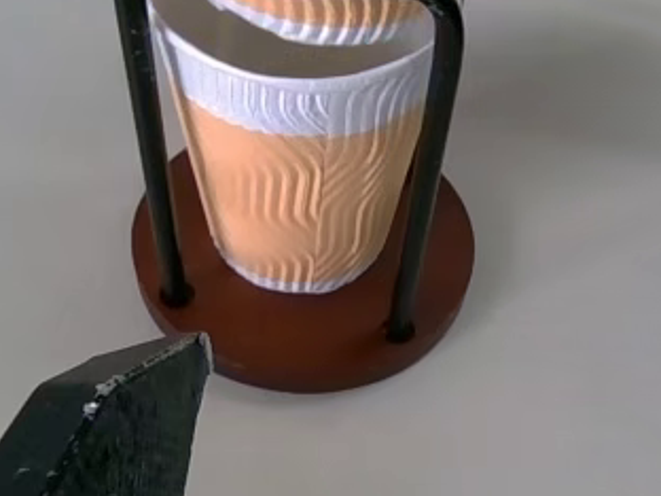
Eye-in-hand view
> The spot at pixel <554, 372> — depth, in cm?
Approx. 24.3 centimetres
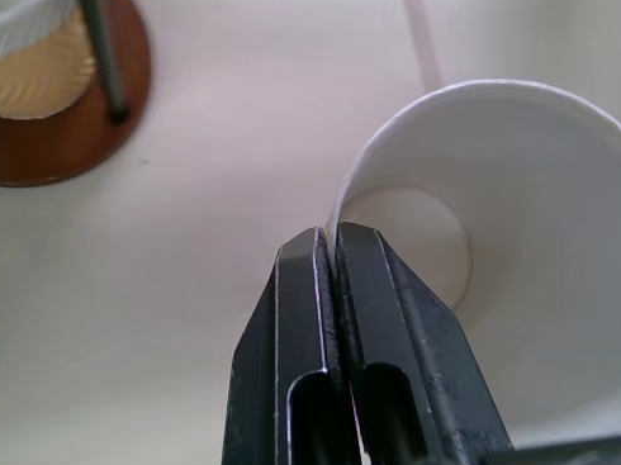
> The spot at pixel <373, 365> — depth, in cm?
Approx. 6.1 centimetres
